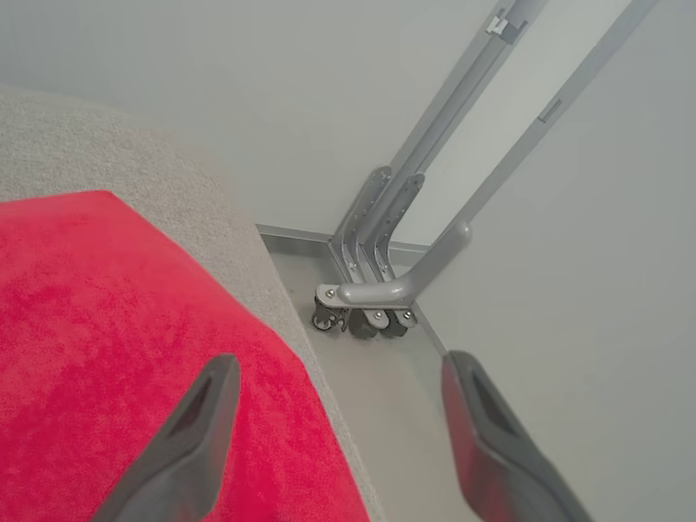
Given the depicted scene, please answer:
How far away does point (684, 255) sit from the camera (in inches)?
20.49

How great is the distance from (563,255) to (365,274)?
329 millimetres

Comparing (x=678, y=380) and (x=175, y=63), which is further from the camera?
(x=175, y=63)

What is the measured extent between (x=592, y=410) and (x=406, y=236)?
0.449 m

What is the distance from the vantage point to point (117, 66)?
1.924 feet

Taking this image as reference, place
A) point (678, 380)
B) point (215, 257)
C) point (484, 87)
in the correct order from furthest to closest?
point (484, 87)
point (678, 380)
point (215, 257)

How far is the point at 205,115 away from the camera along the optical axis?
2.190ft

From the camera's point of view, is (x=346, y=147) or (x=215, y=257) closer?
(x=215, y=257)

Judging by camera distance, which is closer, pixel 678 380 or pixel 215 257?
pixel 215 257

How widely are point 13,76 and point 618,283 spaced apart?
697 millimetres

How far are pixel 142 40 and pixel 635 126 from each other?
54.9 cm

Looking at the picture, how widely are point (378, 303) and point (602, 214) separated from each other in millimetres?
348

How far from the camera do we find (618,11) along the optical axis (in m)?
0.611

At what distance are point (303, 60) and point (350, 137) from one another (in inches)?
5.54

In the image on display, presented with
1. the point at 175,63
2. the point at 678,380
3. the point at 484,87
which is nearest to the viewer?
the point at 678,380

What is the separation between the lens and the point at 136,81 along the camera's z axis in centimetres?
60.5

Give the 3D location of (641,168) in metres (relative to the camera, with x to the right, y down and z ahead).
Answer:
(0.319, -0.100, 0.571)

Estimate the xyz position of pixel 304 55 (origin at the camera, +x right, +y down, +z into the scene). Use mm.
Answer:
(-55, -251, 655)

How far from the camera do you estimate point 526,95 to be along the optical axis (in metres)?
0.706

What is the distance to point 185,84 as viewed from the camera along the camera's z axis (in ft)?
2.064

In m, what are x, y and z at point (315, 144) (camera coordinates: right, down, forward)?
(-0.048, -0.166, 0.755)

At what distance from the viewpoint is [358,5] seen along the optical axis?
633 mm

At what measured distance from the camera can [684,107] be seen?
0.543 metres
